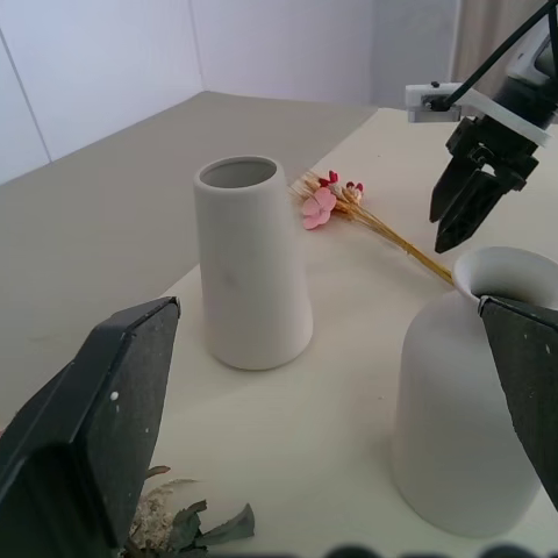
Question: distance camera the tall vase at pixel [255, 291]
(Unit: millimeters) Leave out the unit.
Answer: 300

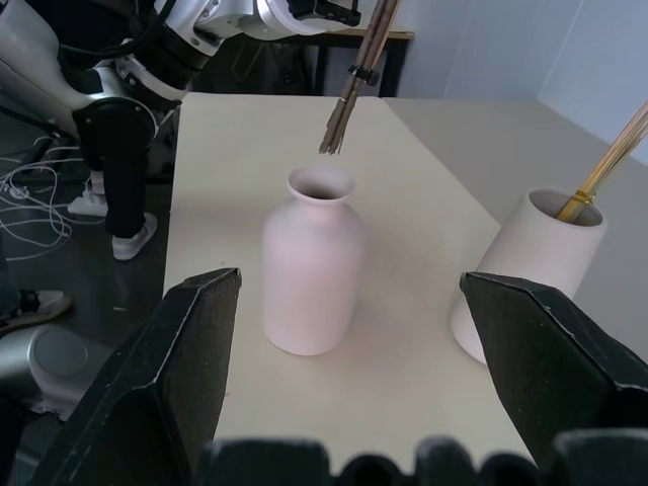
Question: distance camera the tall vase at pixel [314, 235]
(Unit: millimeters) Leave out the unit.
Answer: 257

